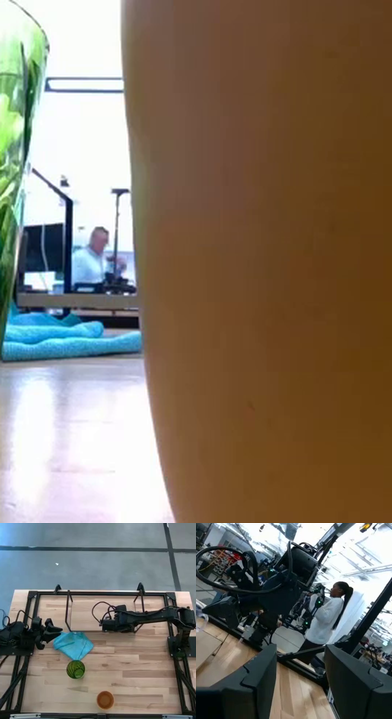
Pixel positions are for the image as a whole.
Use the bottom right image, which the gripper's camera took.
How far is the surface at (210, 610) from where the picture was taken?

Roughly 37.8 cm.

Camera distance of the surface at (390, 619)?

Approximately 469.4 cm.

What distance is the surface at (341, 709) from the camera at?

Depth: 8.5 cm.

what depth is the surface at (300, 706) at

Roughly 53.8 cm from the viewpoint.

Work out how far the surface at (210, 610) is from the surface at (300, 706).

~38.4 cm

If you stretched a string from the surface at (366, 671) straight to the surface at (390, 619), how long would it be?

Close to 525.3 cm.

Which object, the surface at (243, 699) or the surface at (366, 671), has more distance to the camera?

The surface at (366, 671) is deeper.

Please report the distance between the lens and the surface at (289, 589).

It's about 35.7 cm away.

